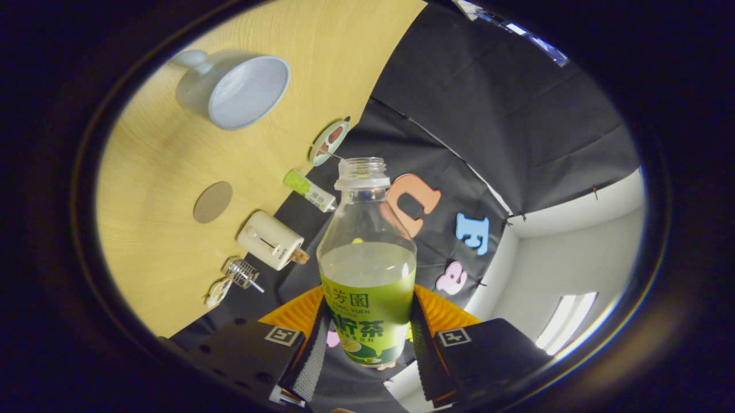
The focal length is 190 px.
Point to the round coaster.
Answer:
[213,202]

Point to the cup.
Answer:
(235,89)

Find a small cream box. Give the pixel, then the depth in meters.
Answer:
(270,240), 0.425 meters

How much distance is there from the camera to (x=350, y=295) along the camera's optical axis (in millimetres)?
89

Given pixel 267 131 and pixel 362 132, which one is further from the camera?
pixel 362 132

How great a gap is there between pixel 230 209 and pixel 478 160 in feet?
3.807

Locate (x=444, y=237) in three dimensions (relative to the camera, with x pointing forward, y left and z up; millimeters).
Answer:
(976, -400, -178)

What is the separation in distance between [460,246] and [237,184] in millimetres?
1119

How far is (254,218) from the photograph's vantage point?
424 millimetres

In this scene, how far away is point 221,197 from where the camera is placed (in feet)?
0.919

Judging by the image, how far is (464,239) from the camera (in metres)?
1.026

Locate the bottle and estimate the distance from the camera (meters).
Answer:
(367, 269), 0.089 meters

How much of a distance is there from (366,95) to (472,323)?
0.836 metres

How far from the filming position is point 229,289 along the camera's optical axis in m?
0.573

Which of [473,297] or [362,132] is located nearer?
[362,132]

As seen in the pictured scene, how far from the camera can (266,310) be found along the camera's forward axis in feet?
2.062

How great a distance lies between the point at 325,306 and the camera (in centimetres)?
10.4

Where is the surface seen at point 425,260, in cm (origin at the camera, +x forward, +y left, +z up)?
(93.2, -28.4, -31.1)

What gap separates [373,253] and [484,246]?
129.1 cm

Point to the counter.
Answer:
[155, 172]

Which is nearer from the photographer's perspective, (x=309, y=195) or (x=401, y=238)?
(x=401, y=238)

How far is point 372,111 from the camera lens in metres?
0.820
